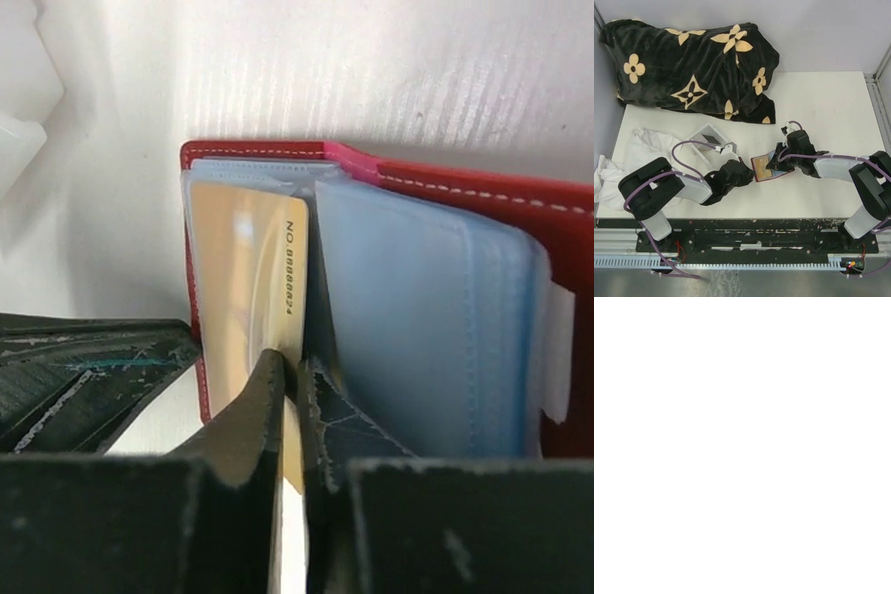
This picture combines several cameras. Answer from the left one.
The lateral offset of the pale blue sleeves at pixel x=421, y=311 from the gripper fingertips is 28 mm to the right.
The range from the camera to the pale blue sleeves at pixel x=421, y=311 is 114 mm.
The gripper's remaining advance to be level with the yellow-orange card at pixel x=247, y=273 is 22 mm.
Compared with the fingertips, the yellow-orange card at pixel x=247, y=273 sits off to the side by 13 mm to the left.
